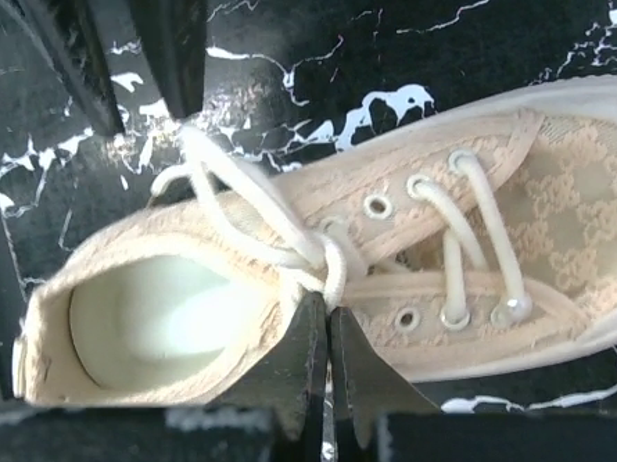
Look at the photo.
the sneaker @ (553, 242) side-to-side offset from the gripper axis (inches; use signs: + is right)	+3.0
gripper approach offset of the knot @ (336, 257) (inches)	0.5
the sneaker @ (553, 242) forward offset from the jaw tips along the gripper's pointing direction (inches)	1.5
